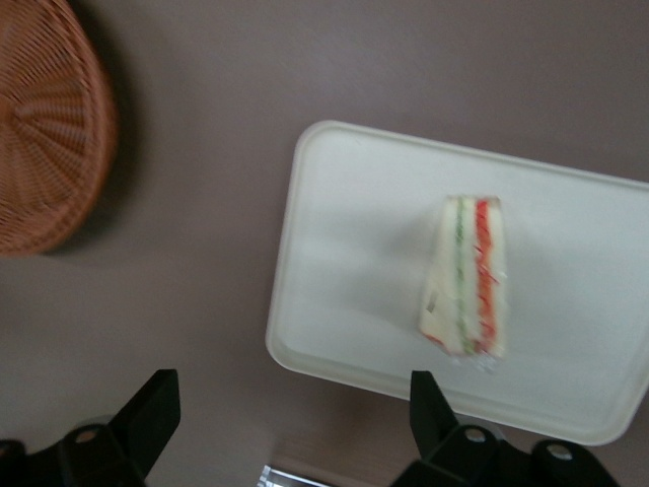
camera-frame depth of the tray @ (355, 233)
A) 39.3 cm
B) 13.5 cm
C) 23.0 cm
A) 39.3 cm
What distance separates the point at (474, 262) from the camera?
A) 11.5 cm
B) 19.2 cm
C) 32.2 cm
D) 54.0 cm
C) 32.2 cm
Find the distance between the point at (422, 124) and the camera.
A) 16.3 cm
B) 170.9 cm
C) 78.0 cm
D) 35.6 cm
D) 35.6 cm
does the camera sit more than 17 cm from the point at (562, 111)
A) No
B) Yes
B) Yes
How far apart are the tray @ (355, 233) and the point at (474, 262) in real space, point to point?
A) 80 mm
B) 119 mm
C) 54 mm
B) 119 mm
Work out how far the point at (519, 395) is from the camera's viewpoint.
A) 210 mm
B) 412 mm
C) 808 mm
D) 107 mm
B) 412 mm
